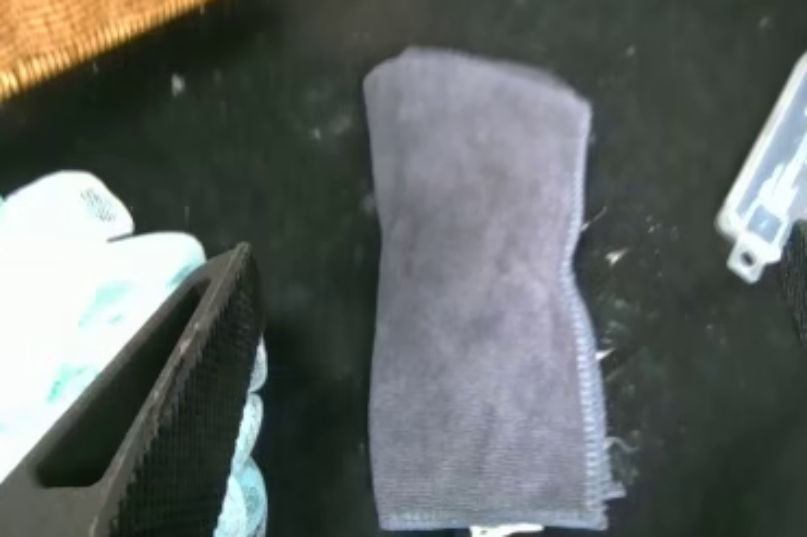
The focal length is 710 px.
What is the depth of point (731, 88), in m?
0.354
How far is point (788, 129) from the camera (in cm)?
34.9
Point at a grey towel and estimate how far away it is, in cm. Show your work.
Location: (486, 416)
Edge pixels: (485, 62), (493, 525)
Size in the image = sqrt((493 - 485)^2 + (525 - 62)^2) = 463 px
Physical size: about 17.2 cm
Distance = focal length * physical size / size in the image = 710 * 17.2 / 463 = 26.4 cm
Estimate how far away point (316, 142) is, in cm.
28.6
